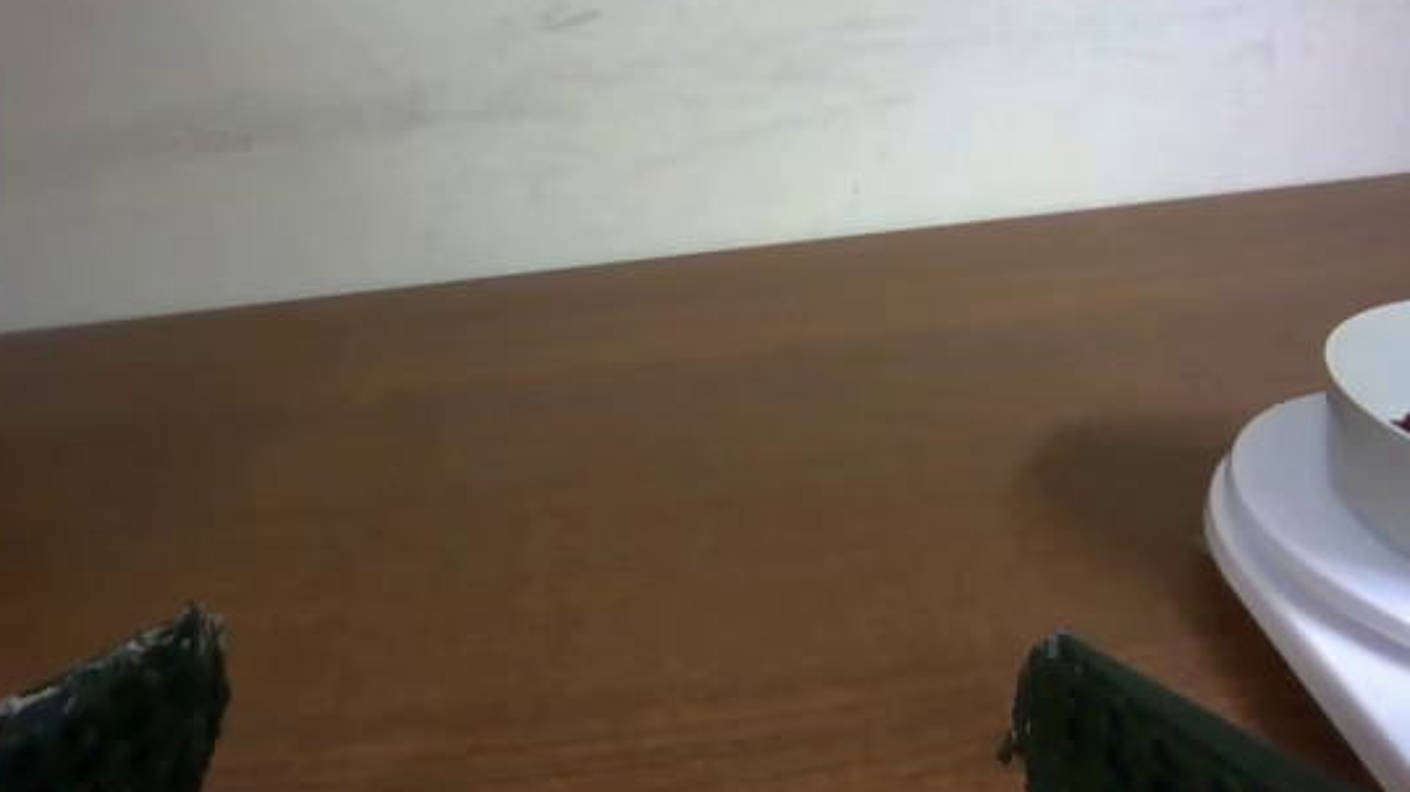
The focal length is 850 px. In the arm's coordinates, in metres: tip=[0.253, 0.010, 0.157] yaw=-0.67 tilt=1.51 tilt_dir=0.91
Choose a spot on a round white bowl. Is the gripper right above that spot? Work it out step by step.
Round white bowl: pixel (1400, 350)
Going straight down, the gripper lands: below the picture
Gap right in the picture ≈ 0.256 m
Gap up in the picture ≈ 0.194 m
Picture right, in the arm's axes = (cos(yaw), sin(yaw)) = (cos(-0.67), sin(-0.67)) = (0.784, -0.621)
Picture up, in the arm's axes = (-sin(yaw), cos(yaw)) = (0.621, 0.784)
Move = gap right × picture right + gap up × picture up = 0.256 × (0.784, -0.621) + 0.194 × (0.621, 0.784) = (0.321, -0.007) m
Goal = tip + move = (0.253, 0.010) + (0.321, -0.007) = (0.574, 0.003) m
Length of the move = √(0.321² + (-0.007)²) = 0.321 m
Lined up (within 0.02 m)? 0.321 ≥ 0.02, so no
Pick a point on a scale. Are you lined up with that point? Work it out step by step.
Scale: pixel (1364, 620)
Going straight down, the gripper lands: below the picture
Gap right in the picture ≈ 0.199 m
Gap up in the picture ≈ 0.114 m
Picture right, in the arm's axes = (cos(yaw), sin(yaw)) = (cos(-0.67), sin(-0.67)) = (0.784, -0.621)
Picture up, in the arm's axes = (-sin(yaw), cos(yaw)) = (0.621, 0.784)
Move = gap right × picture right + gap up × picture up = 0.199 × (0.784, -0.621) + 0.114 × (0.621, 0.784) = (0.227, -0.034) m
Goal = tip + move = (0.253, 0.010) + (0.227, -0.034) = (0.480, -0.024) m
Length of the move = √(0.227² + (-0.034)²) = 0.230 m
Lined up (within 0.02 m)? 0.230 ≥ 0.02, so no
